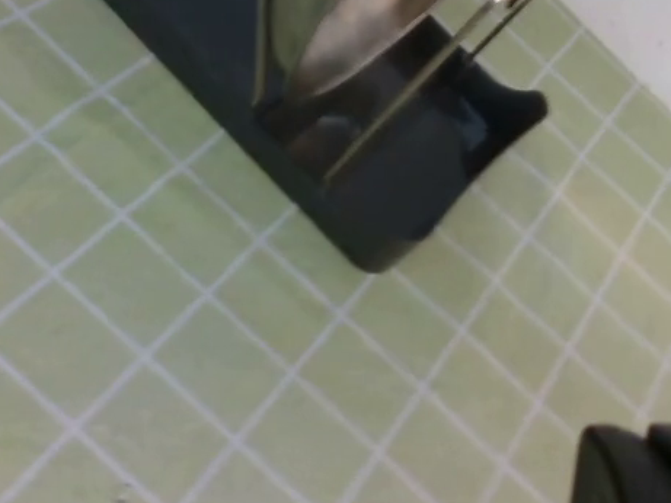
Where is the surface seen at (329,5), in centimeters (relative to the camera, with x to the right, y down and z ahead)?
(-0.2, -8.1, 29.2)

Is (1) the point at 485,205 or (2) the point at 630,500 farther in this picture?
(1) the point at 485,205

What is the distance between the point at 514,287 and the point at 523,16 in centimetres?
18.2

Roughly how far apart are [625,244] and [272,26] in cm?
25.4

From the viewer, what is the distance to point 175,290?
355 mm

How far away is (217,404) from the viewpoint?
13.47 inches

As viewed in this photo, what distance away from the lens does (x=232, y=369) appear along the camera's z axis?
13.83 inches

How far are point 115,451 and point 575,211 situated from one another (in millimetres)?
282

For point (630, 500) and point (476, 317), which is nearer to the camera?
point (630, 500)

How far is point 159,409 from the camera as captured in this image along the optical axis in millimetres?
331

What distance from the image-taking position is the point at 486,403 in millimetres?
401

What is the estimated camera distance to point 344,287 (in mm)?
393

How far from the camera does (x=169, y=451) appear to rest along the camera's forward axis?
326mm

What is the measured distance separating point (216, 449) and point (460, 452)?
4.37 inches

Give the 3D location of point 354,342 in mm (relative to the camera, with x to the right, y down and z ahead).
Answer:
(8, 39, 383)

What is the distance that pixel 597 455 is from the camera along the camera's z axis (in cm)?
11.0
